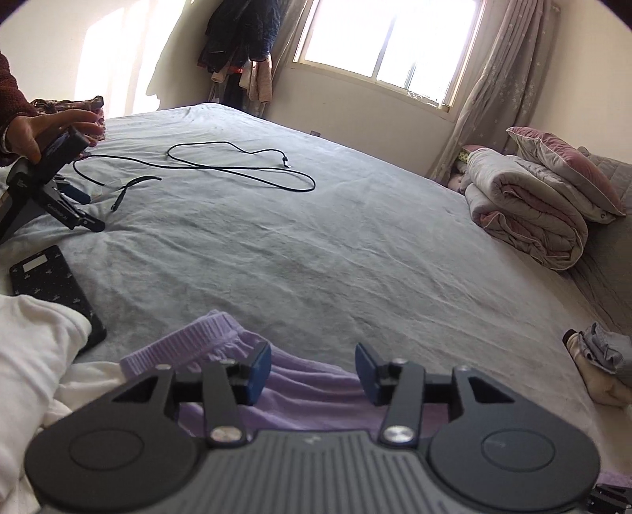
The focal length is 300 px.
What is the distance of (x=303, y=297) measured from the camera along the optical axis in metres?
0.34

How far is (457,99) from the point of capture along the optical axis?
6.121 ft

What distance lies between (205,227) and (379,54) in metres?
2.47

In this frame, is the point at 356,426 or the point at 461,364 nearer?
the point at 356,426

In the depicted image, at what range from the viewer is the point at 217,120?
111.1 cm

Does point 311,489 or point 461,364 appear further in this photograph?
point 461,364

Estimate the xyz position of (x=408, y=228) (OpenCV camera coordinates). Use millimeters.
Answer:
(221, -116, 645)

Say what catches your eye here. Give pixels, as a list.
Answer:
- black cable (237, 166)
- dark phone (55, 289)

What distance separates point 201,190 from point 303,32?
2353mm

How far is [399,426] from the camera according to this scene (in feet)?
0.20

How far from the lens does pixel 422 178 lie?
131.3cm

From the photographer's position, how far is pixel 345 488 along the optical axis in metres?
0.04

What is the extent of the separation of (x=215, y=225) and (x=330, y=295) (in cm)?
19.6

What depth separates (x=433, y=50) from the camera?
1789 millimetres

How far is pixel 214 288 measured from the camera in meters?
0.30

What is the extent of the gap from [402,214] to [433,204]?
0.29 metres

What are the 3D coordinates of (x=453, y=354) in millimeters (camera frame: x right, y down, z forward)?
(177, 93, 331)

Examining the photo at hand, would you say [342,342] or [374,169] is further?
[374,169]
